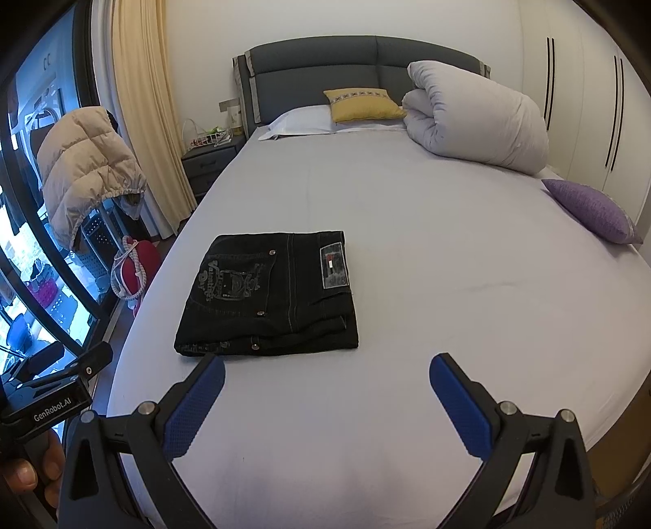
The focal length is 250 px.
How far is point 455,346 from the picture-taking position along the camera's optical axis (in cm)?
30.9

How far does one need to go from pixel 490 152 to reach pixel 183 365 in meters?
1.253

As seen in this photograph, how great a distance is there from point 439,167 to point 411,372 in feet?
2.611

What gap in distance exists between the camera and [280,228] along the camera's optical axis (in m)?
0.530

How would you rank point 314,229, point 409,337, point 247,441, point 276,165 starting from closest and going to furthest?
point 247,441 → point 409,337 → point 314,229 → point 276,165

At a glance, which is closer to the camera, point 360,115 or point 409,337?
point 409,337

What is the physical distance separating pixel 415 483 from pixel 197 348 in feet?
1.009

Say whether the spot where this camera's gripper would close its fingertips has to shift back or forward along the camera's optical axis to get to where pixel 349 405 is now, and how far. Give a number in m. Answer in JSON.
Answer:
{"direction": "forward", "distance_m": 0.136}

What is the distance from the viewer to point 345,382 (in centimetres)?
28.7

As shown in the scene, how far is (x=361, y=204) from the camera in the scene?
59.0 cm

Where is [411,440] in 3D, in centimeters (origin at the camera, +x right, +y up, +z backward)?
(9.0, -17.9, -22.7)

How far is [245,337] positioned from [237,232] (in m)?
0.313

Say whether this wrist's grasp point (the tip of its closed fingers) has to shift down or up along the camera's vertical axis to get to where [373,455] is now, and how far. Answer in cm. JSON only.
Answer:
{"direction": "down", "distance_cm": 15.3}

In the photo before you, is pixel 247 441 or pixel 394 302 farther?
pixel 394 302

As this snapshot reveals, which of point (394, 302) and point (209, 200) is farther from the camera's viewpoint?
point (209, 200)

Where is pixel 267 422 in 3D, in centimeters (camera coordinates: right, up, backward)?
(-7.4, -16.6, -25.1)

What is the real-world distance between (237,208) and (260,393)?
50.2cm

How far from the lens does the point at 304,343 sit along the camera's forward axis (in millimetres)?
312

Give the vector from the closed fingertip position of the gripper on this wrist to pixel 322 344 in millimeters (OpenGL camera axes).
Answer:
(-12, -46, -185)

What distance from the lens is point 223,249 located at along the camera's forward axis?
0.395 m

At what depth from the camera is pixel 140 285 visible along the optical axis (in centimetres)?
94.4

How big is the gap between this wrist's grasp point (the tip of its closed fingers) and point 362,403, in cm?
17.7

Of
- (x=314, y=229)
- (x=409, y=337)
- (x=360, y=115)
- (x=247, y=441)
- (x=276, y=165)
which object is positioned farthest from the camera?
(x=360, y=115)

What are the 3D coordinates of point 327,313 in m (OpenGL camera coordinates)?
(-0.005, -0.042, -0.318)

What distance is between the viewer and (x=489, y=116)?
0.715 m

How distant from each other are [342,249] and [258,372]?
0.217 m

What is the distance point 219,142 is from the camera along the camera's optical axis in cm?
153.5
